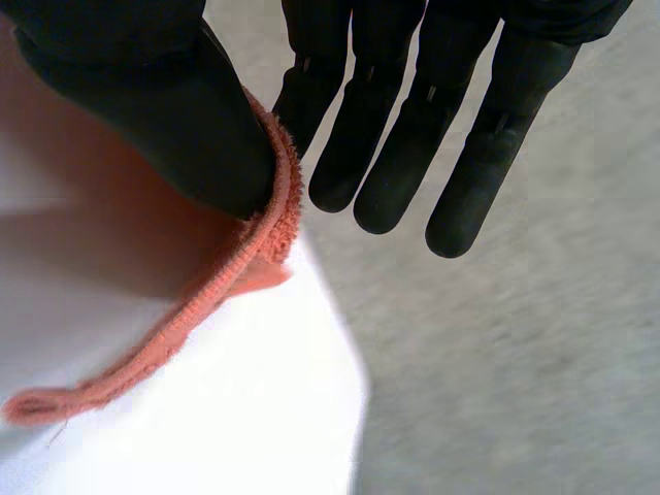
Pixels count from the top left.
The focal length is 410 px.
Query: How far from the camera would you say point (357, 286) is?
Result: It's about 60.4 centimeters away.
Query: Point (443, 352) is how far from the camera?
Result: Looks like 59.6 centimeters.
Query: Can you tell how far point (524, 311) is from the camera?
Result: 55.7 centimeters from the camera.
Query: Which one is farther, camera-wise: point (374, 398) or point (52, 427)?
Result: Point (374, 398), it's more distant.
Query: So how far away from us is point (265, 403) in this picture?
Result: Roughly 34.0 centimeters.
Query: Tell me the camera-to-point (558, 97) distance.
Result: I'd say 49.4 centimeters.
